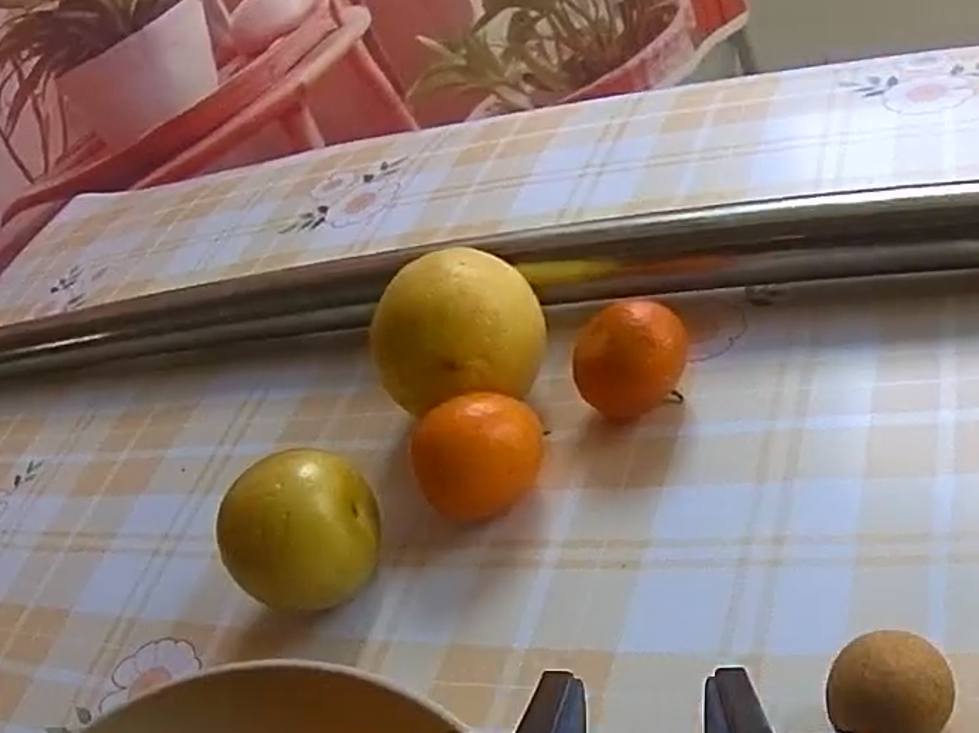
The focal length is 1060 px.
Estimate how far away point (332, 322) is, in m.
0.396
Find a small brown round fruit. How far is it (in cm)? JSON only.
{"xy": [887, 689], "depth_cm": 20.9}
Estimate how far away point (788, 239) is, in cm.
32.6
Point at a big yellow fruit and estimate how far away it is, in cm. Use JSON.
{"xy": [457, 329], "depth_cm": 30.5}
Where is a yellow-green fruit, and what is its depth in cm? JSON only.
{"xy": [298, 530], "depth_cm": 27.7}
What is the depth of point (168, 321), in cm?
42.0
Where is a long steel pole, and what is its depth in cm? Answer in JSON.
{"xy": [976, 230], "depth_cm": 30.6}
